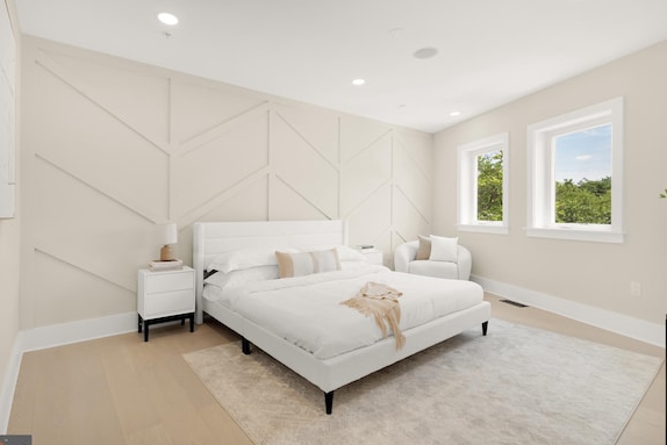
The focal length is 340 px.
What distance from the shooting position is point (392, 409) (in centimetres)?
218

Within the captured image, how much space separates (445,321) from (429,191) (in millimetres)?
3769

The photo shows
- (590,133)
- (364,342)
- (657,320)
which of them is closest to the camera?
(364,342)

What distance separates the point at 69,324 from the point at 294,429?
255 centimetres

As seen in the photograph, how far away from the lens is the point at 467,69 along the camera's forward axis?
3737 millimetres

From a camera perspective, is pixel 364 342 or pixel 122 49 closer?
pixel 364 342

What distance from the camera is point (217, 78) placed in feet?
12.6

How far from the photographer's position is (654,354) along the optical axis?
10.2ft

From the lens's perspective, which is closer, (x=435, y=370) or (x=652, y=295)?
(x=435, y=370)

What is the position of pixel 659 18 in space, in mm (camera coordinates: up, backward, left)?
(1720, -2882, -2731)

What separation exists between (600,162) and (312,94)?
3.56 meters

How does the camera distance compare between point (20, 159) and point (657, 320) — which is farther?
point (657, 320)

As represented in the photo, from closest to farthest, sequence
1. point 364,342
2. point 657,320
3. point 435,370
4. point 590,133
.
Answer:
point 364,342
point 435,370
point 657,320
point 590,133

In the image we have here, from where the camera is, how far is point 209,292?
141 inches

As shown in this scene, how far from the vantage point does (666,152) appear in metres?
3.29

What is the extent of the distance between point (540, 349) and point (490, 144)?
3.16m

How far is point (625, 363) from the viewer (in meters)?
2.93

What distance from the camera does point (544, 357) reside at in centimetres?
301

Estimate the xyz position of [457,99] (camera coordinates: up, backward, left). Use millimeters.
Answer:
(1694, -4652, -1690)

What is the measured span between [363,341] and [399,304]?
1.66 feet

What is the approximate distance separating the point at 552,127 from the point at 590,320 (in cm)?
236

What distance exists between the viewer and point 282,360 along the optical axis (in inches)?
93.8

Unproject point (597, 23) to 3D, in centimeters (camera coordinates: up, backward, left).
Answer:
(171, -293, -226)
